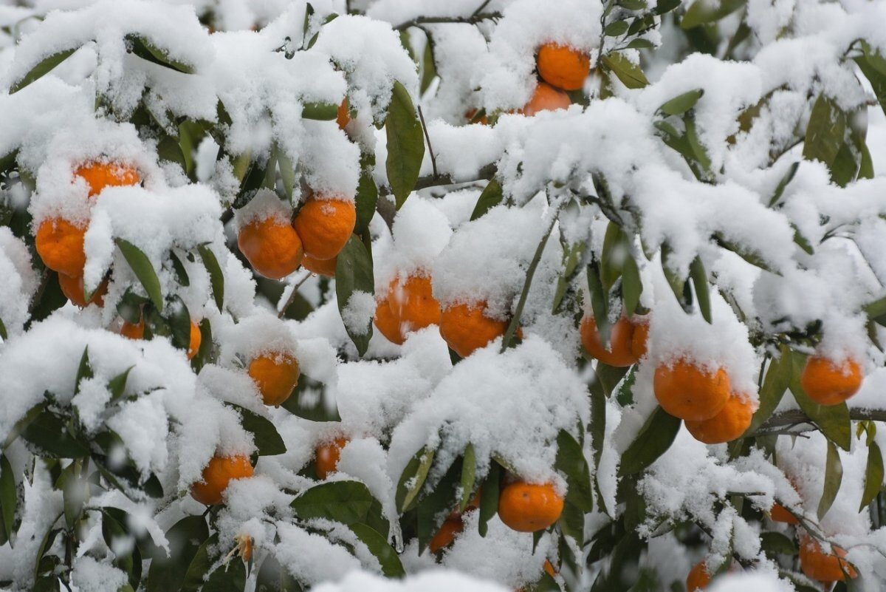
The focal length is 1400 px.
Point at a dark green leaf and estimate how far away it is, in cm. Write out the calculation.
Pixel: (403, 143)
Opposite edges: (398, 80), (402, 205)
Span in the image = sqrt((402 - 398)^2 + (205 - 80)^2) = 125 px
Actual span ≈ 9.3 cm
Depth = focal length * actual span / span in the image = 1400 * 9.3 / 125 = 104.2 cm
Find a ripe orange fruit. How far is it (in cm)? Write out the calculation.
Pixel: (690, 390)
Opposite edges: (652, 382), (728, 397)
Span in the image = sqrt((728 - 652)^2 + (397 - 382)^2) = 77 px
Actual span ≈ 5.1 cm
Depth = focal length * actual span / span in the image = 1400 * 5.1 / 77 = 92.7 cm
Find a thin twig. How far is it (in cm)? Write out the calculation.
Pixel: (528, 283)
Opposite edges: (501, 352), (558, 206)
Span in the image = sqrt((558 - 501)^2 + (352 - 206)^2) = 157 px
Actual span ≈ 10.3 cm
Depth = focal length * actual span / span in the image = 1400 * 10.3 / 157 = 91.8 cm
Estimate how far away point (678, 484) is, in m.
1.185
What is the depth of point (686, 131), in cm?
89.6
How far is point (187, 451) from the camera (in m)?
1.031
